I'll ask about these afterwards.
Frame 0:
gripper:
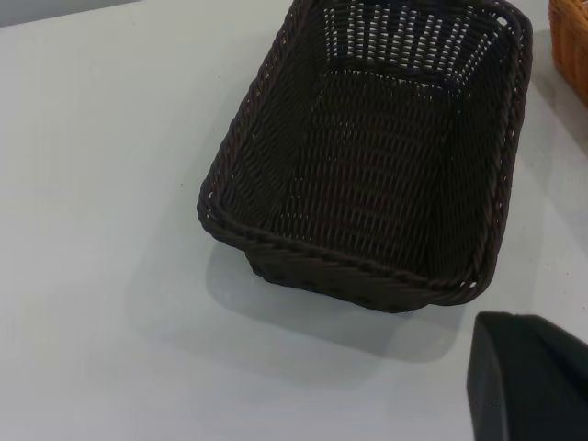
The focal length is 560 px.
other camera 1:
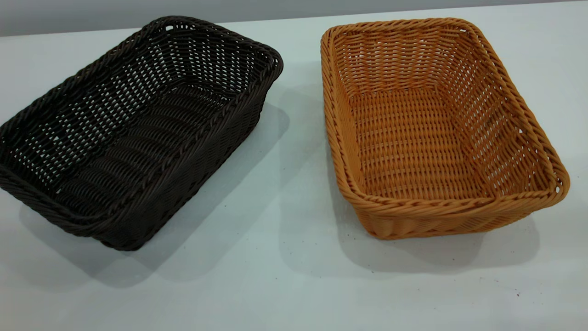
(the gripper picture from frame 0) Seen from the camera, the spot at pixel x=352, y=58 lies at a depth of 57.7 centimeters.
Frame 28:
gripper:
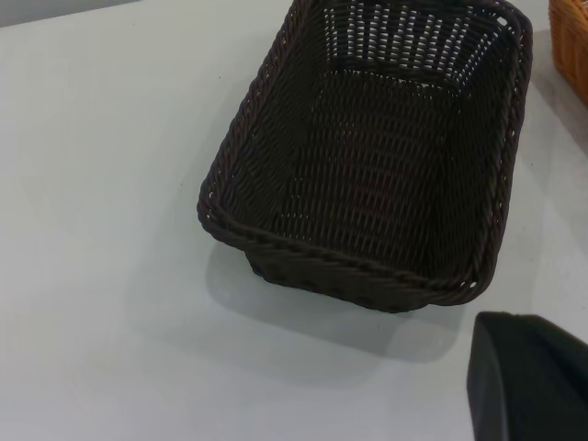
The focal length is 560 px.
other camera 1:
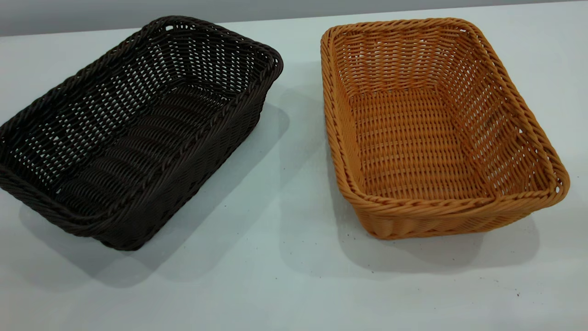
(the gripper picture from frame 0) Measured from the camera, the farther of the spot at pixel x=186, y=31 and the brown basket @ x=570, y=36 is the spot at pixel x=186, y=31.
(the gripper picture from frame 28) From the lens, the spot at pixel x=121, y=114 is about 57.7 centimeters away.
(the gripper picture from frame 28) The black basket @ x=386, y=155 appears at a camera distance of 52.0 centimeters.
